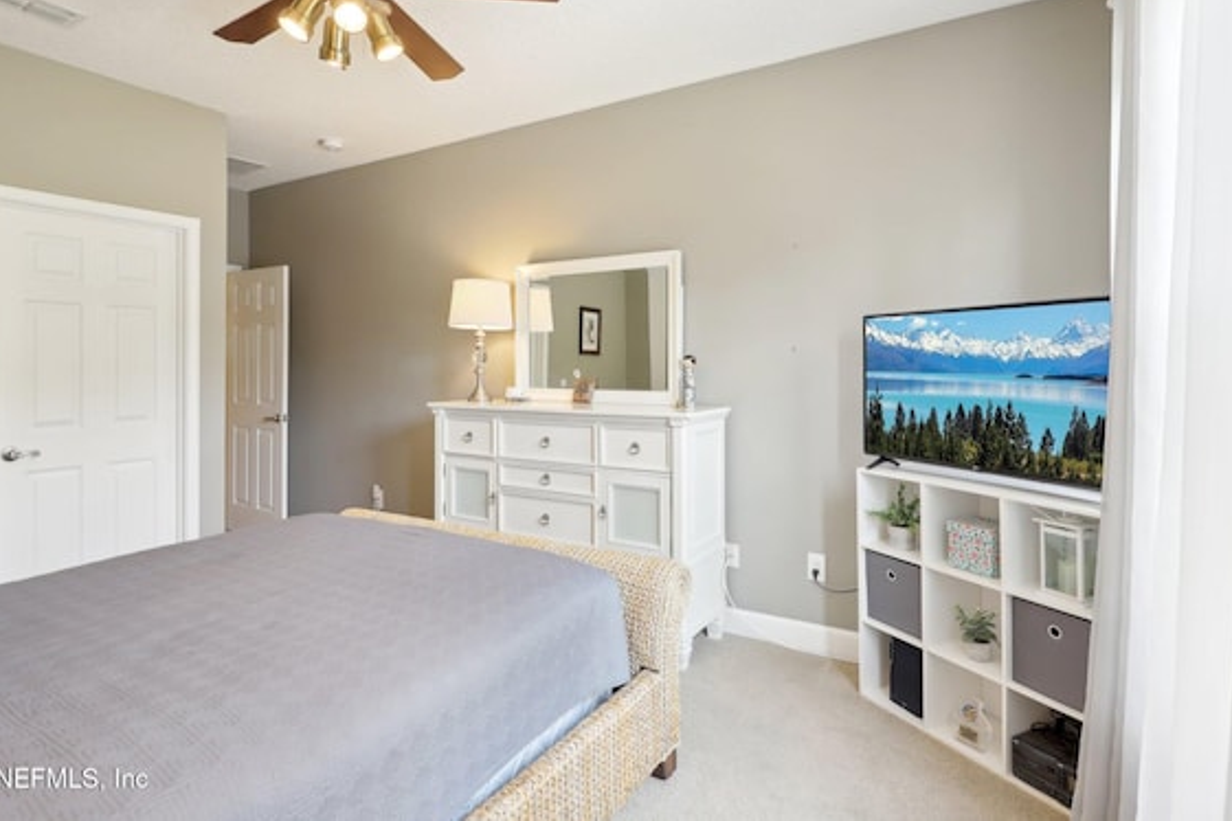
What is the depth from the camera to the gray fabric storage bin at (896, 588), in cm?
228.5
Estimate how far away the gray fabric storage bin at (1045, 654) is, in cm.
179.6
